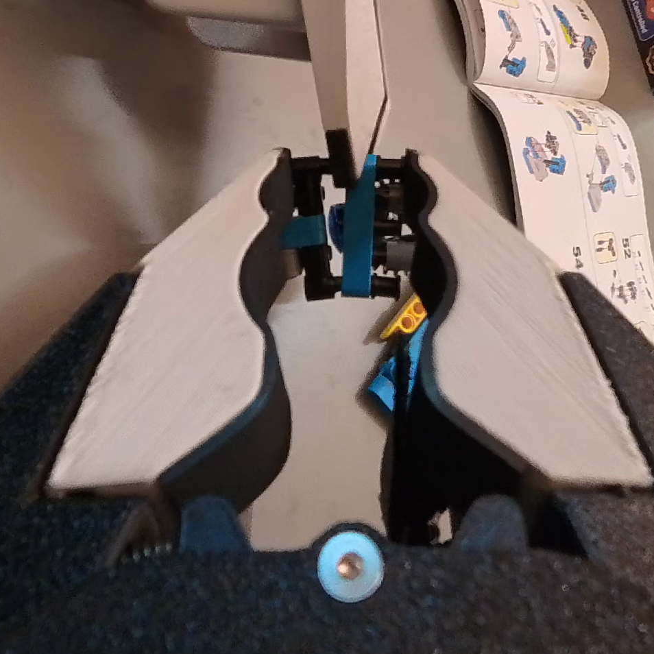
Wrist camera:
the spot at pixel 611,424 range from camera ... 7cm
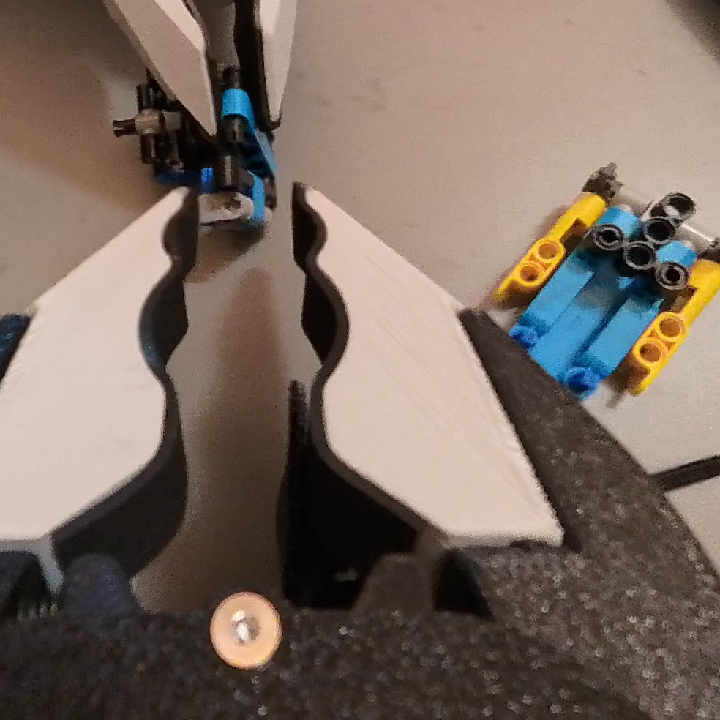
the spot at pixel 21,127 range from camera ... 19cm
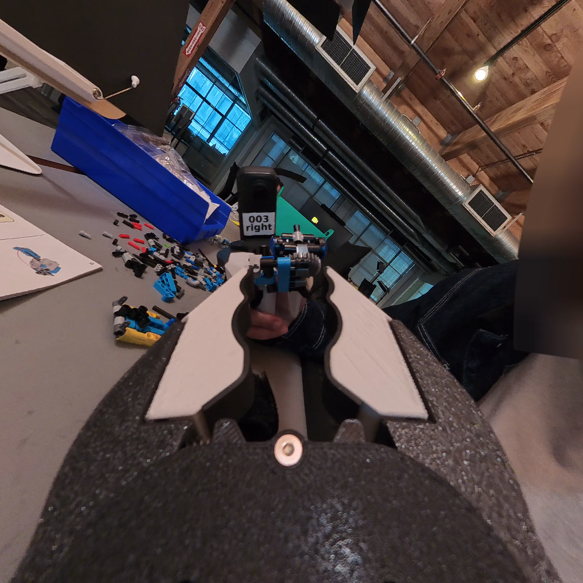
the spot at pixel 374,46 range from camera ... 313cm
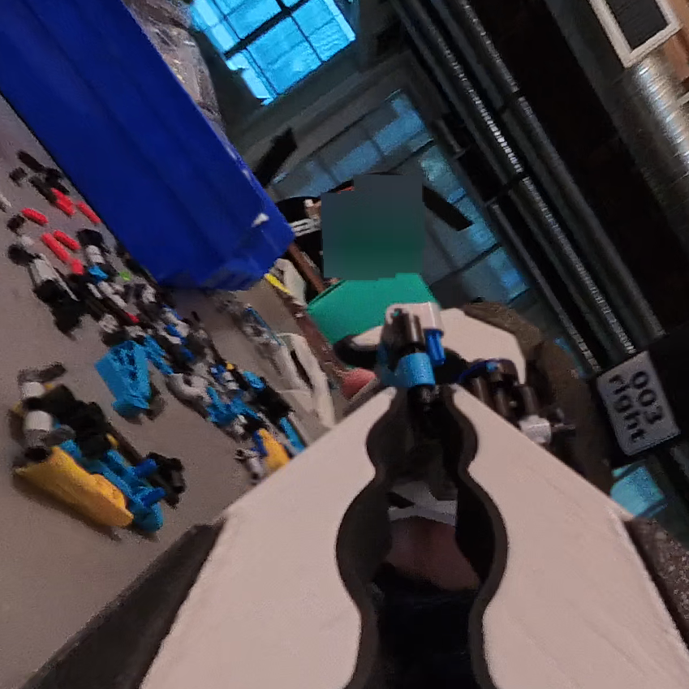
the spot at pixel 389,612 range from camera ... 35cm
